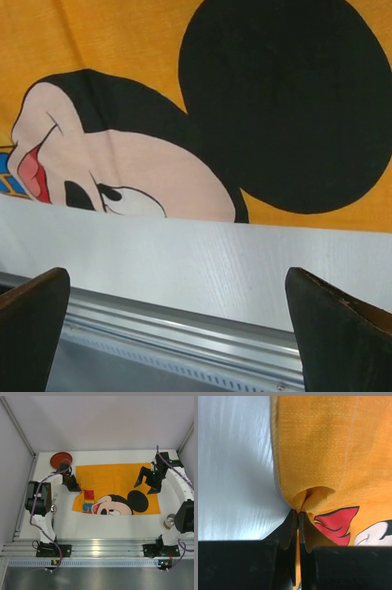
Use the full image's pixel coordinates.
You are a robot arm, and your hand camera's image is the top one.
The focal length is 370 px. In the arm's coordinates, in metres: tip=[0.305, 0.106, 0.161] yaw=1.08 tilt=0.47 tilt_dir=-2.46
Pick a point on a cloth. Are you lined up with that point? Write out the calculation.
Cloth: at (120, 33)
Where the gripper would land: (269, 130)
Offset right in the image ≈ -0.113 m
Offset up in the image ≈ 0.050 m
Image right, in the arm's axes = (cos(yaw), sin(yaw)) = (cos(1.08), sin(1.08)) = (0.471, 0.882)
Image up, in the arm's axes = (-sin(yaw), cos(yaw)) = (-0.882, 0.471)
Move = offset right × image right + offset up × image up = -0.113 × (0.471, 0.882) + 0.050 × (-0.882, 0.471) = (-0.097, -0.076) m
Target = tip + move = (0.305, 0.106) + (-0.097, -0.076) = (0.208, 0.030) m
Length of the move = √((-0.097)² + (-0.076)²) = 0.123 m
Lined up (within 0.02 m)? 0.123 ≥ 0.02, so no
